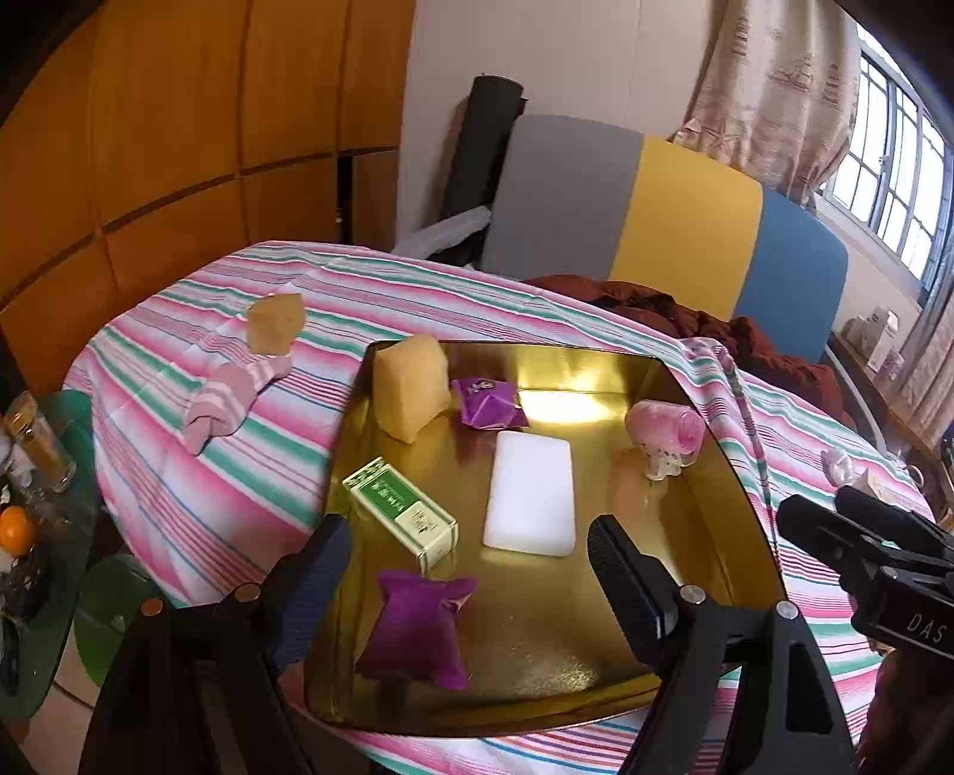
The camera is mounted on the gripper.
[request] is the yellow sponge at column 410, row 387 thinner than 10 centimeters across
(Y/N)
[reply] Y
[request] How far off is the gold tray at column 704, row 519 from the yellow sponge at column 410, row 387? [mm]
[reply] 255 millimeters
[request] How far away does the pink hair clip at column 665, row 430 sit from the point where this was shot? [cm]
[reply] 24 centimeters
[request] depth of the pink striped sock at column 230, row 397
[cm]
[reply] 26 centimeters
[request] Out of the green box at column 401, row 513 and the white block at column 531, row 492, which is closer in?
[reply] the green box
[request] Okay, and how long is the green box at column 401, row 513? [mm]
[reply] 75 millimeters
